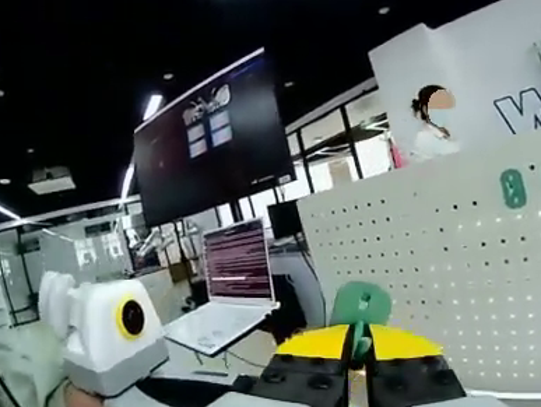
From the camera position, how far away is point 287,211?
3.01 meters

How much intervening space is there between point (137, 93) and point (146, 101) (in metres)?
0.19

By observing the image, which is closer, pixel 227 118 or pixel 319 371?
pixel 319 371

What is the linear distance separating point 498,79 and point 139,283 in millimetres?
2900

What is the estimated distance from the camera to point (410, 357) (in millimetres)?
74

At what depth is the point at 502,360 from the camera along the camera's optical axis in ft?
0.86

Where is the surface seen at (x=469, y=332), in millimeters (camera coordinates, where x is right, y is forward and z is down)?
(250, 303, 181)

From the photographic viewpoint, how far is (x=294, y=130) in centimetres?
498.1

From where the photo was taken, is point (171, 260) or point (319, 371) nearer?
point (319, 371)

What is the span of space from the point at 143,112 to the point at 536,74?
13.438ft

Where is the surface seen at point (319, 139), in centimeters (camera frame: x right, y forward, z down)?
(76.1, 459.1, -102.2)

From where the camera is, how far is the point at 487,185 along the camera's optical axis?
0.26 metres

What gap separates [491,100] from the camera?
77.86 inches

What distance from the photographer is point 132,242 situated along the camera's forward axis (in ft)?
16.41

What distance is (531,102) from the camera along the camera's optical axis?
5.480ft

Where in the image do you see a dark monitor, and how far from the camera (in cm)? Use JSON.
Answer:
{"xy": [204, 144], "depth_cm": 78.9}

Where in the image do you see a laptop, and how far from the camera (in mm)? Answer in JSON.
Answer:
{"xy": [222, 288], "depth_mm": 926}

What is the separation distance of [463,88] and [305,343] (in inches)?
115.63

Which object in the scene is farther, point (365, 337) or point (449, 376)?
point (365, 337)
